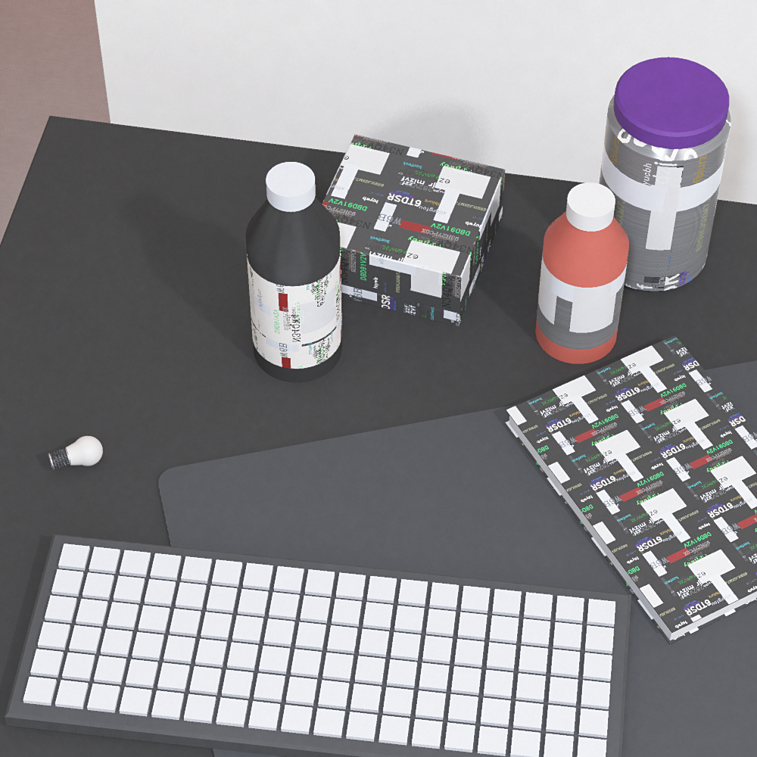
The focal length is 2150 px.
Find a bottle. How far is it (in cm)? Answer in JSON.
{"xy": [294, 278], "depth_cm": 134.3}
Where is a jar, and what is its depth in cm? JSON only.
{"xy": [665, 166], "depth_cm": 137.3}
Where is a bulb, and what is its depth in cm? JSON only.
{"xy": [78, 453], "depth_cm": 136.7}
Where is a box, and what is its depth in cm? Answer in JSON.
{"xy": [413, 226], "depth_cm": 144.3}
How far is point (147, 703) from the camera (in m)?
1.249
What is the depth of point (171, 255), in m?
1.495
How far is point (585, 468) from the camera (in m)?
1.359
